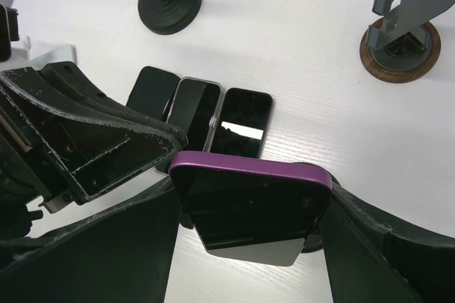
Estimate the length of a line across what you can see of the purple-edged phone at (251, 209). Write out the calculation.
Actual size ≈ 6.6 cm
Edges: (183, 201), (317, 218)
Size in pixels = √((317 − 183)² + (218 − 201)²) = 135 px
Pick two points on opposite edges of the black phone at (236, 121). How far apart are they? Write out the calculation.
Actual size ≈ 6.9 cm
Edges: (218, 117), (264, 129)
Size in pixels = √((264 − 218)² + (129 − 117)²) = 48 px
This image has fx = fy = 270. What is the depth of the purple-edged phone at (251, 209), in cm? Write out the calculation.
Depth = focal length × actual size ÷ size in pixels = 270 × 6.6 ÷ 135 = 13.2 cm
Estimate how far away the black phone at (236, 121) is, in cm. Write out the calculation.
Depth = focal length × actual size ÷ size in pixels = 270 × 6.9 ÷ 48 = 38.8 cm
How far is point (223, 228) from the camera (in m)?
0.153
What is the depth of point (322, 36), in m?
0.377
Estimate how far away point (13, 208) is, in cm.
23.9
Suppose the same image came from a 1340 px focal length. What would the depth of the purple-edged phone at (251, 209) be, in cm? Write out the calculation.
Depth = focal length × actual size ÷ size in pixels = 1340 × 6.6 ÷ 135 = 65.5 cm
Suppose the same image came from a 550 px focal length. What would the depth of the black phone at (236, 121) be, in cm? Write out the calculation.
Depth = focal length × actual size ÷ size in pixels = 550 × 6.9 ÷ 48 = 79.1 cm
